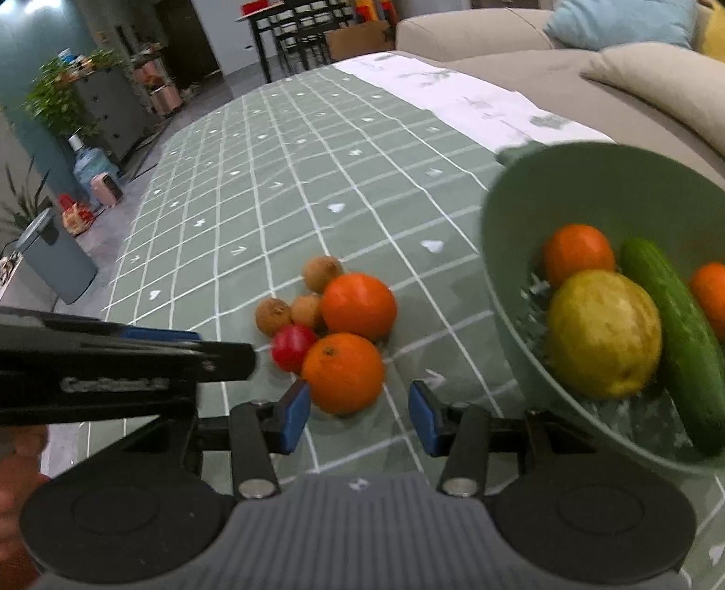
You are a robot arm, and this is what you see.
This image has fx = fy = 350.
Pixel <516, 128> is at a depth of 34.9cm.
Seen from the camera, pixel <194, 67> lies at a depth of 394.9cm.
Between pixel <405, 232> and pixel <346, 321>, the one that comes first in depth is pixel <346, 321>.
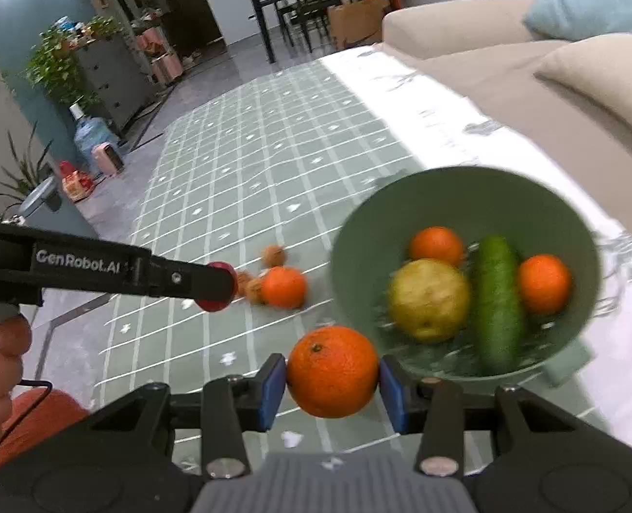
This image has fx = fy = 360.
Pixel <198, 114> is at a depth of 92.7cm.
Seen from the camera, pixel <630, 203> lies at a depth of 30.4cm.
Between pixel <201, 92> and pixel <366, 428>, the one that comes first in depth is pixel <366, 428>.
